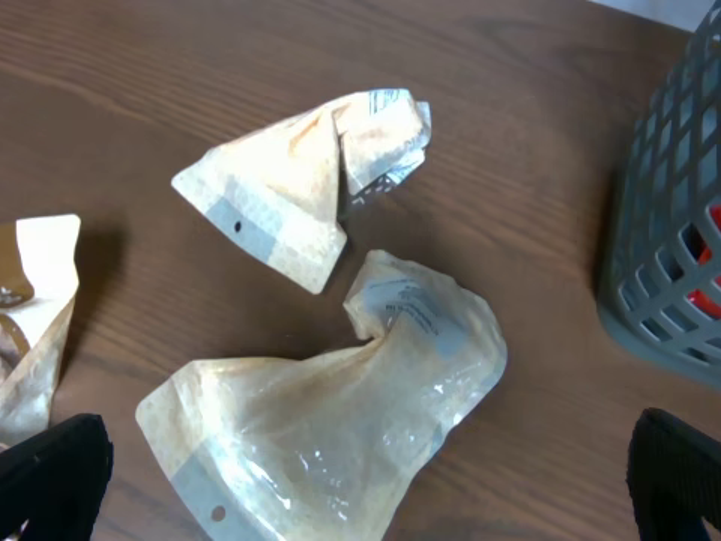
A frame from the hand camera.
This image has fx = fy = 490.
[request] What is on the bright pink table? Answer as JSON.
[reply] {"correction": "the table is brown, not bright pink", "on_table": ["crumpled packets", "a basket"]}
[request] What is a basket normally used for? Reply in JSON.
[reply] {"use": "holding or carrying things"}
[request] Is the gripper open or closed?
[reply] The gripper is open.
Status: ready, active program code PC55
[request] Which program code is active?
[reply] The active program code is PC55.
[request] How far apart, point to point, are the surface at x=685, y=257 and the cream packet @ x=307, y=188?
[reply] 22.2cm
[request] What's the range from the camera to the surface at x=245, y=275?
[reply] 34.2cm
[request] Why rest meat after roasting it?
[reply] Resting helps the meat keep its juices when it is cut.
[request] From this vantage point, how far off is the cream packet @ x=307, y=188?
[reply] 33.0cm
